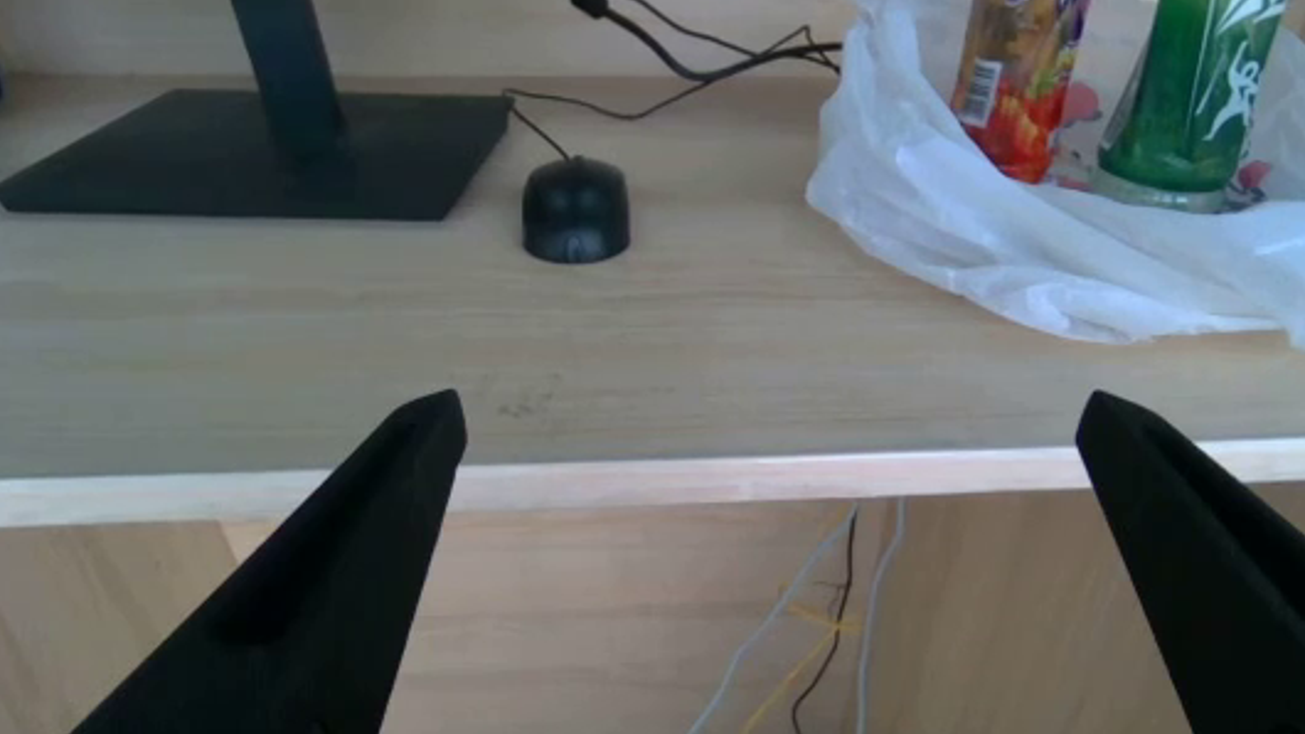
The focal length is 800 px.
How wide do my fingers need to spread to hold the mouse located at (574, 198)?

48 mm

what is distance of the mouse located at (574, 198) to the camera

363 mm

